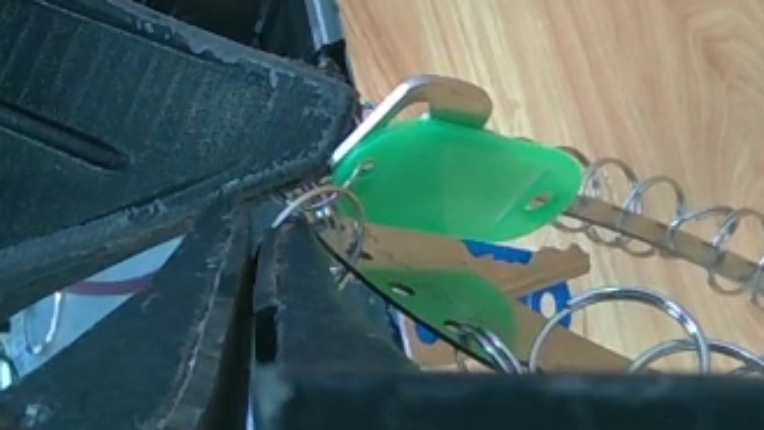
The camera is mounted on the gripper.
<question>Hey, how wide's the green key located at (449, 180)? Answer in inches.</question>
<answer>Maybe 0.7 in.</answer>
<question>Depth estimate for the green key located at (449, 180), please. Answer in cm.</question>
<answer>It's roughly 15.8 cm from the lens.</answer>
